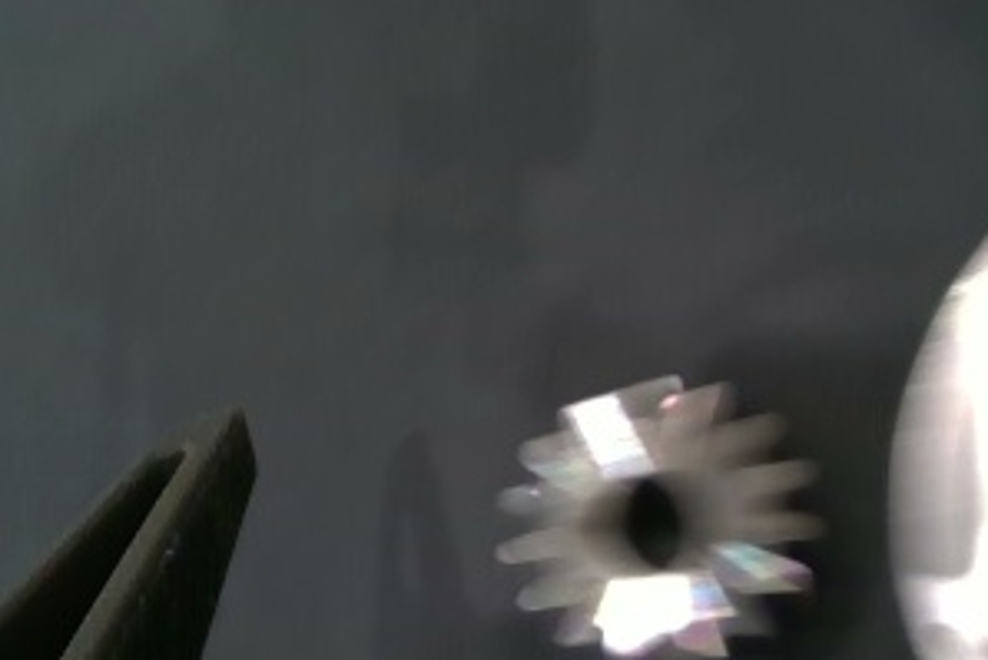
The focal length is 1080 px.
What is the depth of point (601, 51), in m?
0.181
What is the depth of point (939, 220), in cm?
17.7
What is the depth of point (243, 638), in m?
0.197
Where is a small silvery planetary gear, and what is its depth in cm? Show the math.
Pixel: (684, 582)
Edges: (652, 383), (662, 655)
Apparent size = √((662 - 652)² + (655 - 383)²) = 272 px
Physical size ≈ 4.2 cm
Distance from the camera = focal length × physical size / apparent size = 1080 × 4.2 / 272 = 16.7 cm
